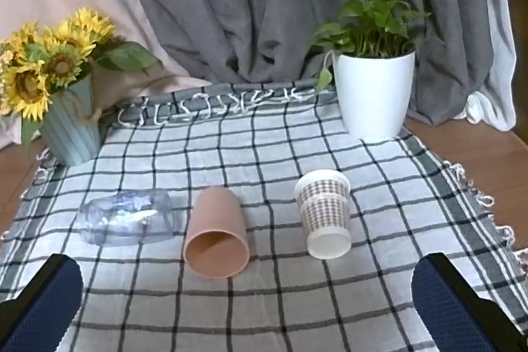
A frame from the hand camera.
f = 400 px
Relative to the checked cloth near (300, 351), the white potted plant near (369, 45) in camera depth is farther.
The vertical direction in the picture that takes the white potted plant to the checked cloth near (300, 351) is down.
Considering only the image's vertical axis, the way the checked cloth near (300, 351) lies from the patterned paper cup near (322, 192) is down.
